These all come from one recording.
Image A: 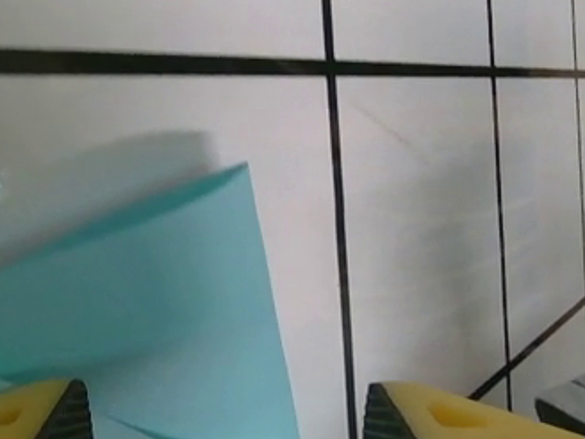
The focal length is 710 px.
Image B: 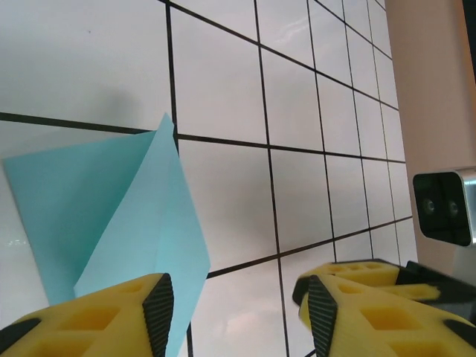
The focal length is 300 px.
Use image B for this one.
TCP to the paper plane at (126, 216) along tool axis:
3 in
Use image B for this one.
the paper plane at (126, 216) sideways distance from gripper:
left 3 in
